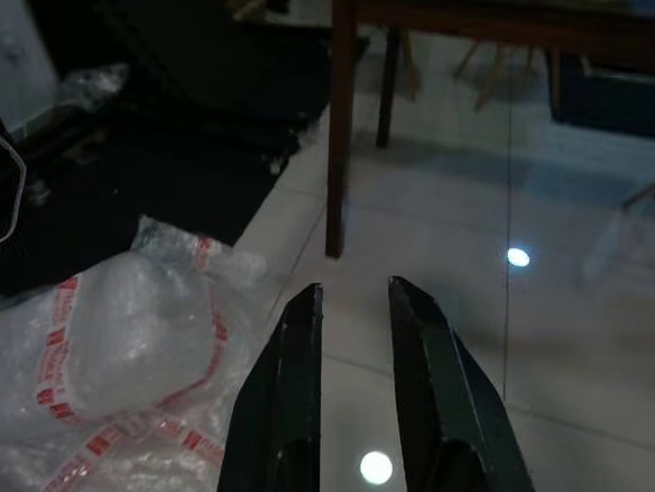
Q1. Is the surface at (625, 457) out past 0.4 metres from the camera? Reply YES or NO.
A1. YES

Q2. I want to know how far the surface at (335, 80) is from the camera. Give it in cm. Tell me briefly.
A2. The surface at (335, 80) lies at roughly 82.3 centimetres from the camera.

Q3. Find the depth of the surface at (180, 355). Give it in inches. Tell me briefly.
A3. From where the picture was taken, the surface at (180, 355) is about 26.8 inches away.

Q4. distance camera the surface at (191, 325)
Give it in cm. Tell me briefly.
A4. The depth of the surface at (191, 325) is 72.5 centimetres.

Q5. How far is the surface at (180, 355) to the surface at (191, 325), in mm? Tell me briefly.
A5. The surface at (180, 355) and the surface at (191, 325) are 58 millimetres apart.

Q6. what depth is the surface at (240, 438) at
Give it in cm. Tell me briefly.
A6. The camera sees the surface at (240, 438) at a depth of 7.1 centimetres.

